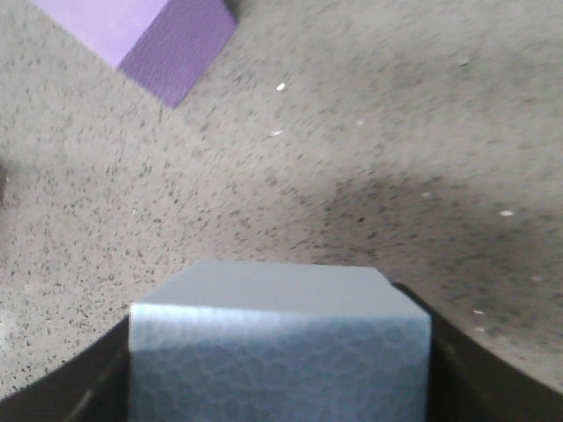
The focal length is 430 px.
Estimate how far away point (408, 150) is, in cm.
22.2
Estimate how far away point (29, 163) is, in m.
0.26
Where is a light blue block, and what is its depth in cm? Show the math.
Pixel: (237, 342)
Edges: (129, 341), (429, 341)
Span in the image = 429 - 129 = 300 px
True span: about 5.8 cm
Depth = focal length * true span / span in the image = 430 * 5.8 / 300 = 8.3 cm
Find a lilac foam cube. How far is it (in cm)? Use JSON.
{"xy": [163, 43], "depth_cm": 20.1}
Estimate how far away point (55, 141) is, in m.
0.26
